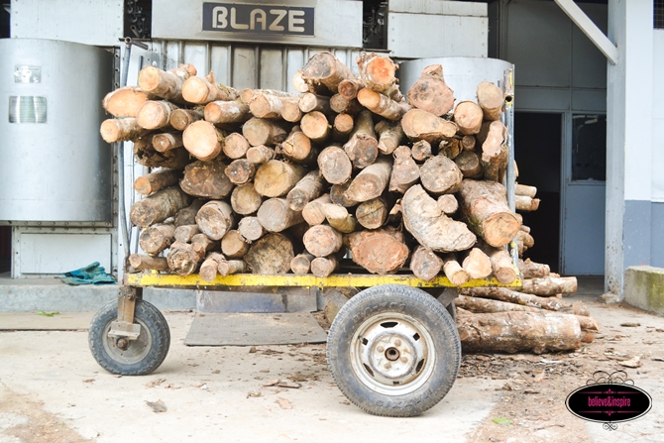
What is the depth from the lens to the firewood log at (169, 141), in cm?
475.8
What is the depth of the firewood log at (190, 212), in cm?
513.7
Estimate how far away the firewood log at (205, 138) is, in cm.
468.8
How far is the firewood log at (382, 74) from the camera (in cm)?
438.3
